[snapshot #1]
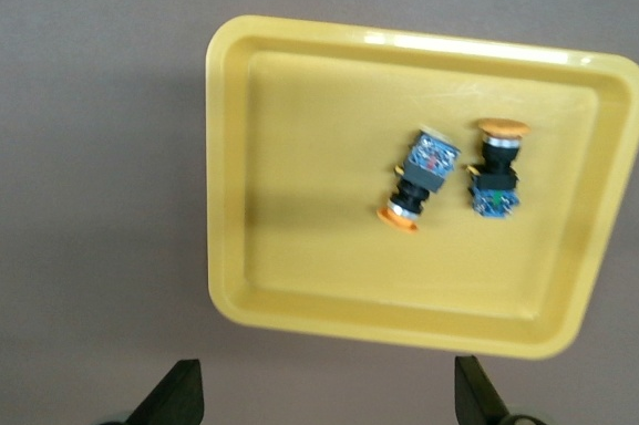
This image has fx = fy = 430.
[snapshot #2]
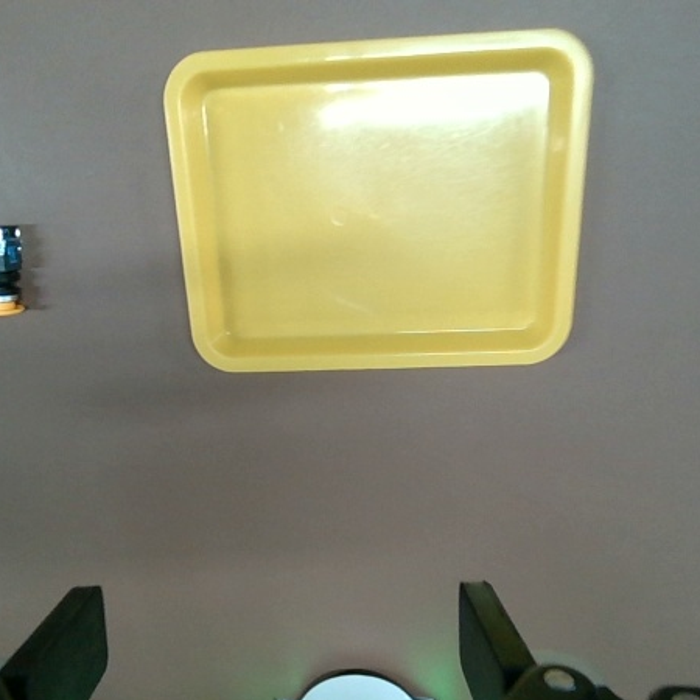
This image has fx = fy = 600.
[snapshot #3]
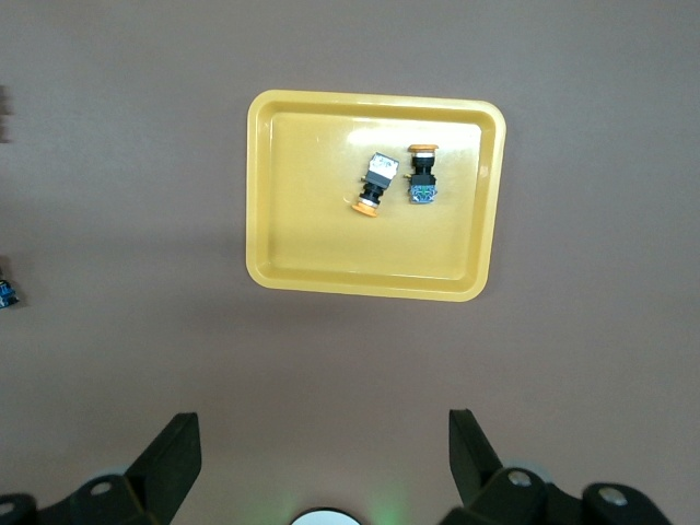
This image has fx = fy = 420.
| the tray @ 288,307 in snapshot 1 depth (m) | 0.398 |
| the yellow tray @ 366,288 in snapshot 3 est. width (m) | 0.334 |
